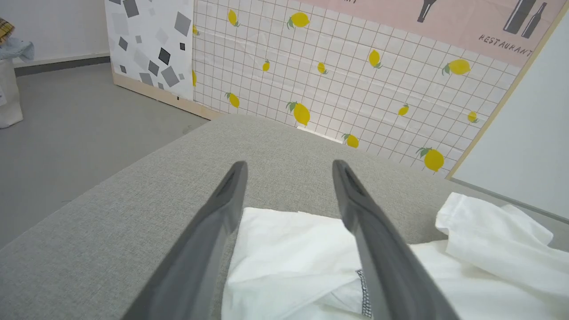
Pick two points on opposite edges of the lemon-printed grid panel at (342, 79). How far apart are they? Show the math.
Actual span ≈ 121.8 cm
Opposite edges: (194, 35), (484, 122)
Span in pixels = √((484 − 194)² + (122 − 35)²) = 303 px
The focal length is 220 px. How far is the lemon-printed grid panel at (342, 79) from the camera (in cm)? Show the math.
Depth = focal length × actual span ÷ span in pixels = 220 × 121.8 ÷ 303 = 88.4 cm
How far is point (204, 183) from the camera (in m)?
0.275
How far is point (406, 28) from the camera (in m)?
0.724
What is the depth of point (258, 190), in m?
0.278
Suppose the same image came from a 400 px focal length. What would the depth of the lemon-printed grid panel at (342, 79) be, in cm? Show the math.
Depth = focal length × actual span ÷ span in pixels = 400 × 121.8 ÷ 303 = 160.8 cm
